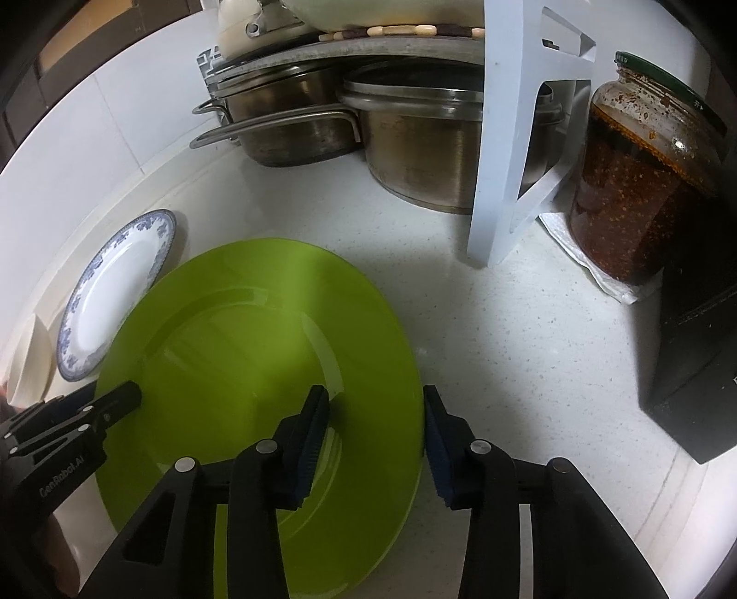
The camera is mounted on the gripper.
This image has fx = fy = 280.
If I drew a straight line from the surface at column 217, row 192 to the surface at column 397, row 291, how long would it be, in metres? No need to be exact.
0.24 m.
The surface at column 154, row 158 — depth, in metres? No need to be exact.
0.26 m.
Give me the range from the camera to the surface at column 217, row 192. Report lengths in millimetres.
257 mm.
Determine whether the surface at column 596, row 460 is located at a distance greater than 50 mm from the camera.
Yes.
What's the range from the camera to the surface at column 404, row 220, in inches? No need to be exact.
7 in.
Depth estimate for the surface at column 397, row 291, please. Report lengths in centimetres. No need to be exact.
16 cm.
